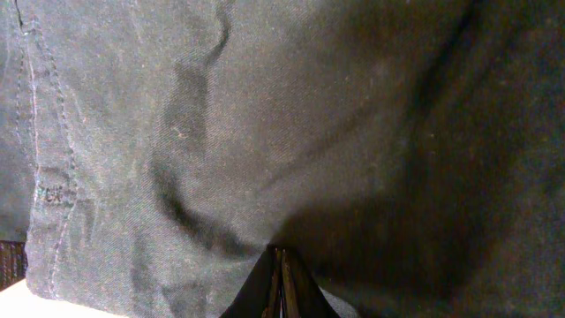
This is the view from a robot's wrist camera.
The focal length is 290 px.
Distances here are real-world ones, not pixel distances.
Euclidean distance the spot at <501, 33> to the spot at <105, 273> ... 0.170 metres.
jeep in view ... 0.
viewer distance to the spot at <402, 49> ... 0.084 metres.
